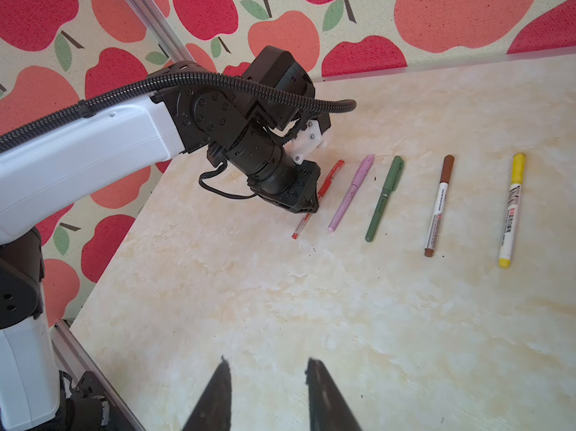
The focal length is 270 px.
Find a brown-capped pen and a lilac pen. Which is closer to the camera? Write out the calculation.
Brown-capped pen: pixel (448, 157), depth ≈ 38.1 cm
Lilac pen: pixel (368, 160), depth ≈ 44.4 cm
Comparison: 38.1 < 44.4
Closer: brown-capped pen
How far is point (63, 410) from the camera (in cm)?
37.9
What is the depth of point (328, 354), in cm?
35.3
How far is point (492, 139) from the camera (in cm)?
37.6
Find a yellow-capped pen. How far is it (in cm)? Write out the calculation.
Location: (519, 160)
Edge pixels: (504, 268), (521, 153)
Apparent span = √((521 - 504)² + (268 - 153)²) = 116 px
True span ≈ 14.2 cm
Distance from the camera = focal length × true span / apparent span = 270 × 14.2 / 116 = 33.1 cm
